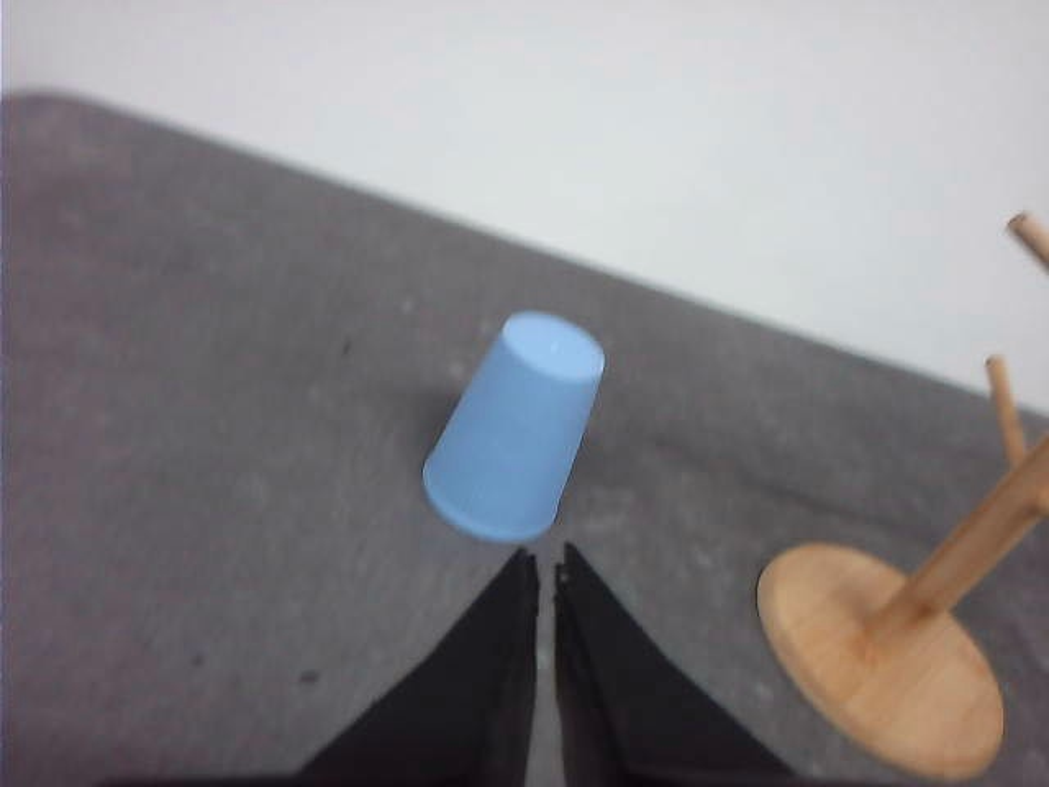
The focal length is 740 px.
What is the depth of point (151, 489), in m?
0.364
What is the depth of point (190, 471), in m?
0.381
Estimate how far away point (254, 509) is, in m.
0.376
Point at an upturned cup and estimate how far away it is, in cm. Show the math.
Position in the image: (513, 428)
Edge pixels: (474, 535), (551, 316)
Size in the image = √((551 - 474)² + (535 - 316)²) = 232 px
Actual size ≈ 12.9 cm
Distance from the camera = focal length × actual size / size in the image = 740 × 12.9 / 232 = 41.1 cm
